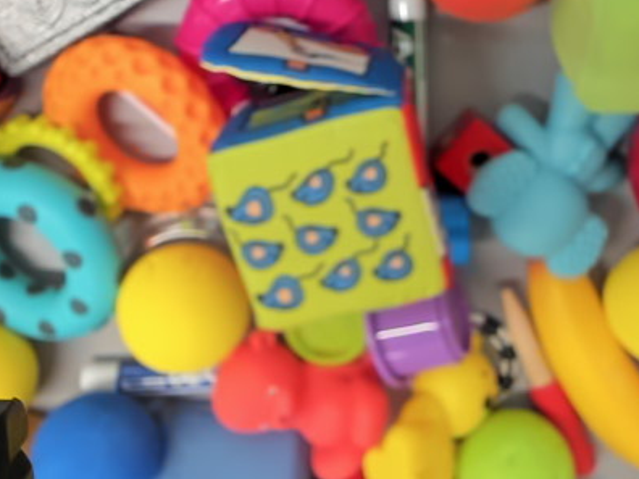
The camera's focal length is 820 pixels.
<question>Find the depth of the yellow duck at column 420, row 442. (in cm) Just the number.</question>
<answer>39.7</answer>
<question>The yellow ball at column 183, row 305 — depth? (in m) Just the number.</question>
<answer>0.375</answer>
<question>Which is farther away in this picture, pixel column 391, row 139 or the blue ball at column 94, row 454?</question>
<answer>blue ball at column 94, row 454</answer>
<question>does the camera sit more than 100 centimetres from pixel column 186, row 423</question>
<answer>No</answer>
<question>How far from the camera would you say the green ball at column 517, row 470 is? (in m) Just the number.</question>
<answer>0.409</answer>
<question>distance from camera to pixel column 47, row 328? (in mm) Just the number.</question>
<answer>413</answer>
